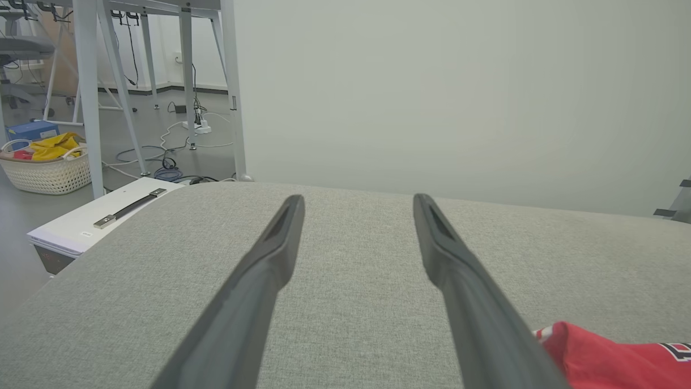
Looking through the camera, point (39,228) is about 61.7 centimeters away.
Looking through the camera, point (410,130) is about 65.1 centimeters away.
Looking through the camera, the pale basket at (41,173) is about 97.1 centimeters away.
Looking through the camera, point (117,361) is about 21.4 centimeters away.
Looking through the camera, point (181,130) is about 180.9 centimeters away.
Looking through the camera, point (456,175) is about 69.6 centimeters away.
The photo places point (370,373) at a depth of 22.0 centimeters.
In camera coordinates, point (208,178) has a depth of 124.8 centimeters.
